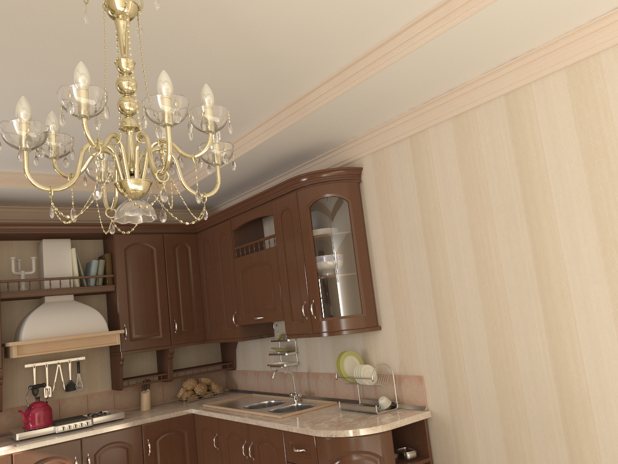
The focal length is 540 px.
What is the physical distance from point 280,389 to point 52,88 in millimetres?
2693

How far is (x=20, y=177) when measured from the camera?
363 centimetres

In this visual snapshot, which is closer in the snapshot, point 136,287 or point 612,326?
point 612,326

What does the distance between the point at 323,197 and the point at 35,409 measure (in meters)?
2.39

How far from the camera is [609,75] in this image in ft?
7.25

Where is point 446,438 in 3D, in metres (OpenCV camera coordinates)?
(0.74, 1.11, 2.89)

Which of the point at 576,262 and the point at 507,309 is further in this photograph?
the point at 507,309

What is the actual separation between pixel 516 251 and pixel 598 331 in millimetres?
497

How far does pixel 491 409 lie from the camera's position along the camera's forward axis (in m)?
2.66

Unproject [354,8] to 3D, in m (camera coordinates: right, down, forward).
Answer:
(0.18, -0.88, 2.11)

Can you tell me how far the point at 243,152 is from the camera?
3458 mm

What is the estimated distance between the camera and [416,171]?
3.05 metres

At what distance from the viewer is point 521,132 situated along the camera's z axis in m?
2.53

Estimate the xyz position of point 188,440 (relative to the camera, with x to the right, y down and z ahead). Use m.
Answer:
(-0.89, 1.54, 3.97)

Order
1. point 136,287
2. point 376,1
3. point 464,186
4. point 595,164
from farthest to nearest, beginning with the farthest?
point 136,287 → point 464,186 → point 595,164 → point 376,1

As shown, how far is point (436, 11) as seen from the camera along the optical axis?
2.17 metres

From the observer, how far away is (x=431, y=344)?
9.73 feet

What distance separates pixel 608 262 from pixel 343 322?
1497 millimetres

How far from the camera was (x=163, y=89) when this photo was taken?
3.68 feet

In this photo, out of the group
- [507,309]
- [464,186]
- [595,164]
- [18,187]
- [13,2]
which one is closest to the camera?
[13,2]

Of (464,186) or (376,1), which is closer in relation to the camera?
(376,1)

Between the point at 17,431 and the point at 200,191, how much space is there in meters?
2.10

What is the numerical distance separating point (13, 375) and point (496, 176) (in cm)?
358
